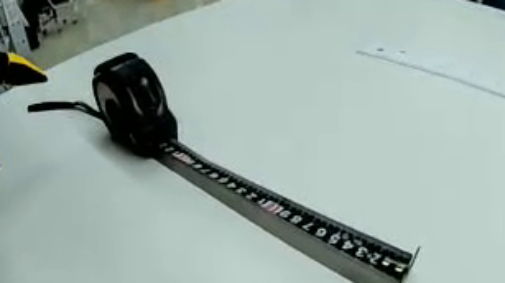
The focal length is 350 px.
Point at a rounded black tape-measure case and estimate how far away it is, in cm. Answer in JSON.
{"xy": [129, 91], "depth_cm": 28.1}
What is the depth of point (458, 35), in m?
0.544
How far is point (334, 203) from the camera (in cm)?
24.4
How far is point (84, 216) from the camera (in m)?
0.245
